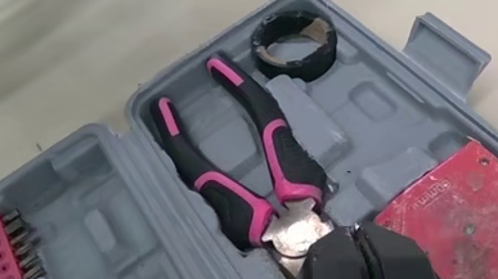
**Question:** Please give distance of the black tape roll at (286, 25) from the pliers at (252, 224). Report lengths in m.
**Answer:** Close to 0.120m.

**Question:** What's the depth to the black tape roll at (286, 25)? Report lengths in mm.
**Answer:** About 272mm from the camera.

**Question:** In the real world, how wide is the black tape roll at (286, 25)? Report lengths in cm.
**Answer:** I'd put it at 4.3cm.

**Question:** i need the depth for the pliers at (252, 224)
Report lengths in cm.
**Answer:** Roughly 21.0cm.

